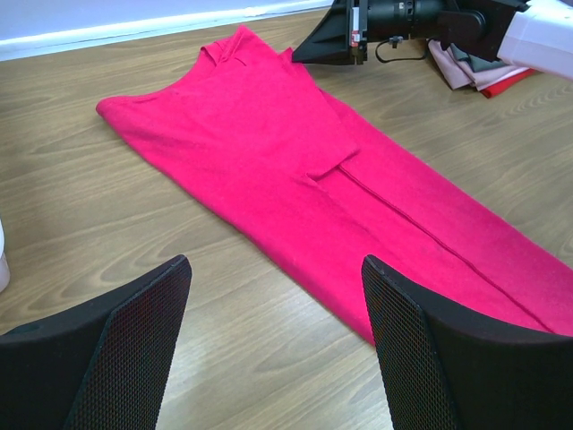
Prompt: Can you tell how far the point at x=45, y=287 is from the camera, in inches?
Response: 12.9

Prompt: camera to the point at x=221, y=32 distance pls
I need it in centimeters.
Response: 51.8

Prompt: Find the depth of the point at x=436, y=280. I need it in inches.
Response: 15.8

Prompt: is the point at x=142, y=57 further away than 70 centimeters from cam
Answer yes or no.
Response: No

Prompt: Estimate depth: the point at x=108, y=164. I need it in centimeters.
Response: 39.3

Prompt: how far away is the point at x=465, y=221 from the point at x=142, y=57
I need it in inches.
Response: 18.8

